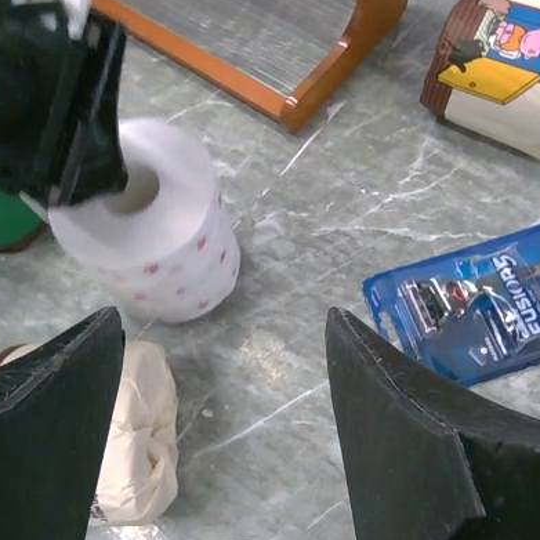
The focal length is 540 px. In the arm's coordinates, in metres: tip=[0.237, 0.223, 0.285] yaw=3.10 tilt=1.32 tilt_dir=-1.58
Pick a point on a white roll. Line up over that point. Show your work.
White roll: pixel (158, 242)
Where the gripper would land: (286, 440)
Offset right in the picture ≈ -0.065 m
Offset up in the picture ≈ 0.099 m
Picture right, in the arm's axes = (cos(yaw), sin(yaw)) = (cos(3.10), sin(3.10)) = (-0.999, 0.042)
Picture up, in the arm's axes = (-sin(yaw), cos(yaw)) = (-0.042, -0.999)
Move = offset right · picture right + offset up · picture up = -0.065 · (-0.999, 0.042) + 0.099 · (-0.042, -0.999) = (0.061, -0.102) m
Goal = tip + move = (0.237, 0.223) + (0.061, -0.102) = (0.298, 0.121) m
Length of the move = √(0.061² + (-0.102)²) = 0.119 m
Lined up before the move (within 0.02 m)? 0.119 ≥ 0.02, so no
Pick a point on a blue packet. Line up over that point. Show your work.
Blue packet: pixel (508, 304)
Where the gripper would land: (286, 440)
Offset right in the picture ≈ 0.165 m
Offset up in the picture ≈ 0.089 m
Picture right, in the arm's axes = (cos(yaw), sin(yaw)) = (cos(3.10), sin(3.10)) = (-0.999, 0.042)
Picture up, in the arm's axes = (-sin(yaw), cos(yaw)) = (-0.042, -0.999)
Move = offset right · picture right + offset up · picture up = 0.165 · (-0.999, 0.042) + 0.089 · (-0.042, -0.999) = (-0.169, -0.082) m
Goal = tip + move = (0.237, 0.223) + (-0.169, -0.082) = (0.068, 0.141) m
Length of the move = √((-0.169)² + (-0.082)²) = 0.188 m
Lined up before the move (within 0.02 m)? 0.188 ≥ 0.02, so no
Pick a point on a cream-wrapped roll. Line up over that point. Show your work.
Cream-wrapped roll: pixel (524, 49)
Where the gripper would land: (286, 440)
Offset right in the picture ≈ 0.187 m
Offset up in the picture ≈ 0.257 m
Picture right, in the arm's axes = (cos(yaw), sin(yaw)) = (cos(3.10), sin(3.10)) = (-0.999, 0.042)
Picture up, in the arm's axes = (-sin(yaw), cos(yaw)) = (-0.042, -0.999)
Move = offset right · picture right + offset up · picture up = 0.187 · (-0.999, 0.042) + 0.257 · (-0.042, -0.999) = (-0.198, -0.249) m
Goal = tip + move = (0.237, 0.223) + (-0.198, -0.249) = (0.039, -0.026) m
Length of the move = √((-0.198)² + (-0.249)²) = 0.318 m
Lined up before the move (within 0.02 m)? 0.318 ≥ 0.02, so no
